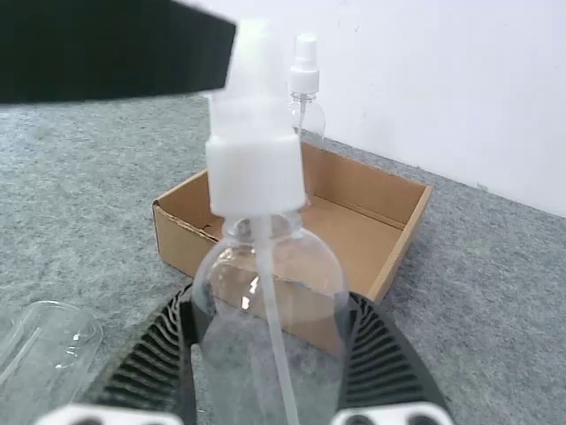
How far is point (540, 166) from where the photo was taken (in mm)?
430

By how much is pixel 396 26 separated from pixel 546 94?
16.6 cm

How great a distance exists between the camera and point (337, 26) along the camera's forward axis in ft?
1.50

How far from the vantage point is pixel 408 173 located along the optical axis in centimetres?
47.6

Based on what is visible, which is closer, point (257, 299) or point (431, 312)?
point (257, 299)

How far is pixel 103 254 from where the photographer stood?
0.30 m

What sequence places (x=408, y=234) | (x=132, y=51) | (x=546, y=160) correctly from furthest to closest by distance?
(x=546, y=160) → (x=408, y=234) → (x=132, y=51)

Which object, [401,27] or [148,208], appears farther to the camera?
[401,27]

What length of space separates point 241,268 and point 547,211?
457 millimetres

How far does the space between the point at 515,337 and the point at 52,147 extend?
45.9cm

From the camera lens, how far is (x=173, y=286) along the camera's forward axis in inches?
11.22

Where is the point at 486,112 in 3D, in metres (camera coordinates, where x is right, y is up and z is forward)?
(0.210, 0.109, 0.430)

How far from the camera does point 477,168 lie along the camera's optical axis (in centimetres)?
46.3

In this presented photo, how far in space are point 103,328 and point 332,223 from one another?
205mm

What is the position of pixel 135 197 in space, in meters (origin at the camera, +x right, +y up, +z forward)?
(-0.142, 0.015, 0.365)

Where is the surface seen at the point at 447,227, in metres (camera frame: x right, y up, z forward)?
(0.152, -0.013, 0.391)

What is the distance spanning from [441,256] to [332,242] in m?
0.10

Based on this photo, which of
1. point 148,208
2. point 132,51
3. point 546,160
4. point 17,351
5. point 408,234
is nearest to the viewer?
point 132,51

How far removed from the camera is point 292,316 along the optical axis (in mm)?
101

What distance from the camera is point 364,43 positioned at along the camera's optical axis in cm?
45.3

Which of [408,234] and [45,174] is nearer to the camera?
[408,234]

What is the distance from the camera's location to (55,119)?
0.47 m

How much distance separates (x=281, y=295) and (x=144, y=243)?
0.803 ft
